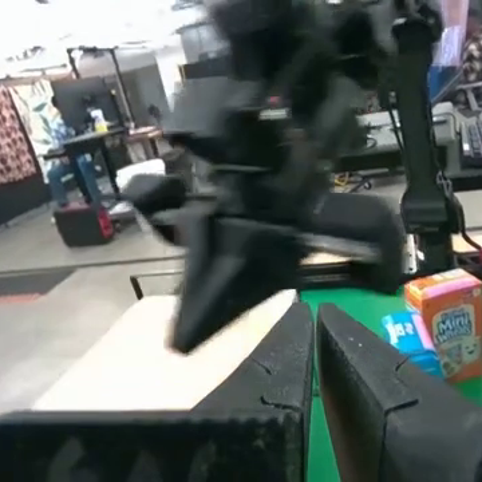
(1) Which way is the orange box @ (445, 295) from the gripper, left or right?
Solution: right
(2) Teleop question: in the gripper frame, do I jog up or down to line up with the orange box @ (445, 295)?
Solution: down
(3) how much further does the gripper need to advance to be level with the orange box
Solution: approx. 0.311 m
